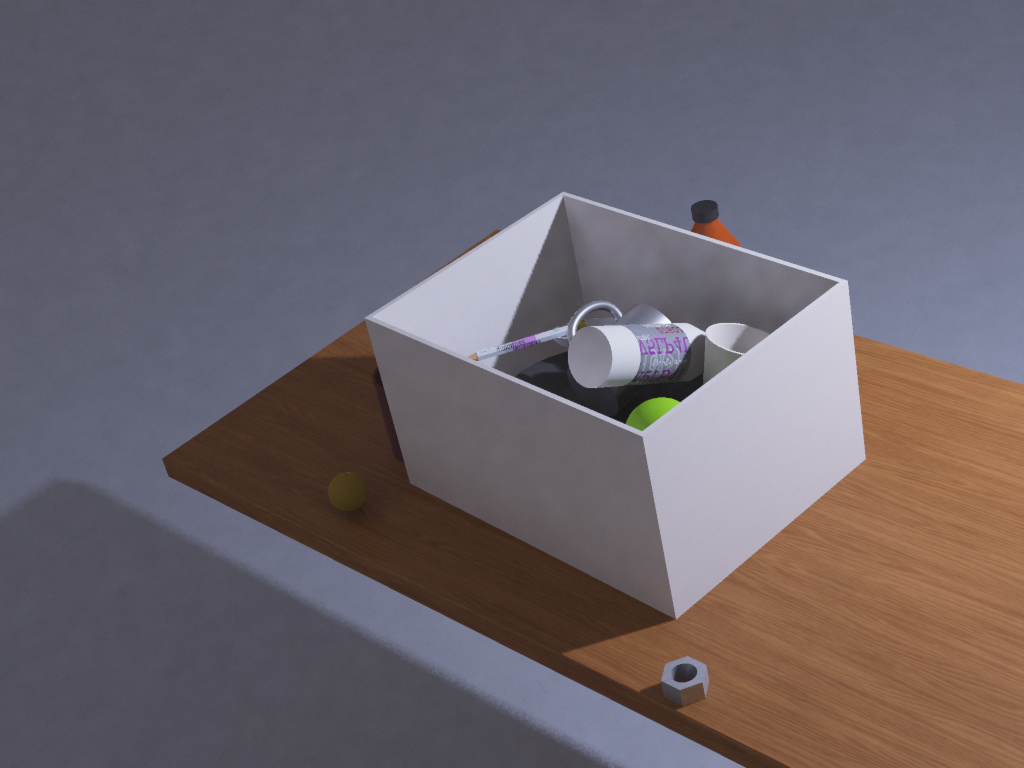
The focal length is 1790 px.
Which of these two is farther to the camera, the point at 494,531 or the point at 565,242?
the point at 565,242

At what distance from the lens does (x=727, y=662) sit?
166.7 centimetres

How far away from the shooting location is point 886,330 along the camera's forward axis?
126.50 inches

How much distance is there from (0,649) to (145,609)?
0.798 ft

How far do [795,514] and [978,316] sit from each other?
4.924 feet

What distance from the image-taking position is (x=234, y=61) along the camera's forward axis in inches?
192.34

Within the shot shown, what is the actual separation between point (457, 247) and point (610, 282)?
69.04 inches

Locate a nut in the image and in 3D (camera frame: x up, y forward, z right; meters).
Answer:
(688, 688), at (-0.276, 1.621, 0.160)

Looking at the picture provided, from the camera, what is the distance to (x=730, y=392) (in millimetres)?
1681

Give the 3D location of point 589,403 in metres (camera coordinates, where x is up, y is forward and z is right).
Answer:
(-0.020, 1.873, 0.081)

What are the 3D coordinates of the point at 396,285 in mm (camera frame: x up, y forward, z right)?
(203, 3687, -238)

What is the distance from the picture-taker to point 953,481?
182.2cm

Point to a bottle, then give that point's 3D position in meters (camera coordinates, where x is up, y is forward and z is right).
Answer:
[636,354], at (0.029, 1.737, 0.121)

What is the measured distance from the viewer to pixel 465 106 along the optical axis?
171.46 inches

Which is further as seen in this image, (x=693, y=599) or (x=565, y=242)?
(x=565, y=242)

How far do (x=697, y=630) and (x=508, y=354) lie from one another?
461 millimetres

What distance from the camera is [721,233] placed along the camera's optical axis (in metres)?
2.01

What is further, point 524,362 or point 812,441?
point 524,362

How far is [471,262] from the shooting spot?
76.95 inches
